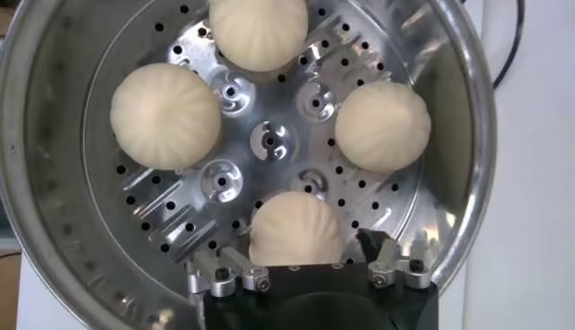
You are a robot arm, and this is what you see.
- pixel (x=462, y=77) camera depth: 19 centimetres.
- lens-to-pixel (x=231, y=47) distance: 21 centimetres.
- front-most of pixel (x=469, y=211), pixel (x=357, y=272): Pixel (x=357, y=272).
